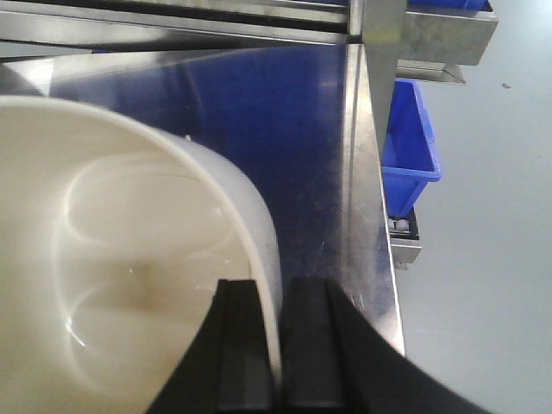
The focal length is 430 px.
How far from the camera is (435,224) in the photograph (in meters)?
1.37

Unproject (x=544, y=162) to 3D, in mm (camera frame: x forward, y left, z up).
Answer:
(1583, -989, 114)

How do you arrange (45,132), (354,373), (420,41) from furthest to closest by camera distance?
(420,41) → (45,132) → (354,373)

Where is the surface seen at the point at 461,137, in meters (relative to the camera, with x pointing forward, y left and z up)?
(1.666, -0.721, 0.217)

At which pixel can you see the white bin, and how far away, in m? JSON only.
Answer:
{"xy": [122, 250], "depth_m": 0.173}

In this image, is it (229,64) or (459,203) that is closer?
(229,64)

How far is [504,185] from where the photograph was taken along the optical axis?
1.48m

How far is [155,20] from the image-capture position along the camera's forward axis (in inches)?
21.93

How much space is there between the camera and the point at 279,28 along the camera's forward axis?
1.823 ft

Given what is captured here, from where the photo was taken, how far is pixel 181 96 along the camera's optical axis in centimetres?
49.9

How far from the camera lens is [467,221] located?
1372 millimetres

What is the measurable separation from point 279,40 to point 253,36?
0.04m

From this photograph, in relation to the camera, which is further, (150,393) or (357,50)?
(357,50)

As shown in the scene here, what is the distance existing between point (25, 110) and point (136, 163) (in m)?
0.05

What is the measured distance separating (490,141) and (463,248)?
57.2cm

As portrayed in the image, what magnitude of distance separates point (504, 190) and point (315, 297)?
1.57 m

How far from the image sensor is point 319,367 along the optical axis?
0.08 meters

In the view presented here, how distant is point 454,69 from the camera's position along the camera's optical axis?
65.5cm
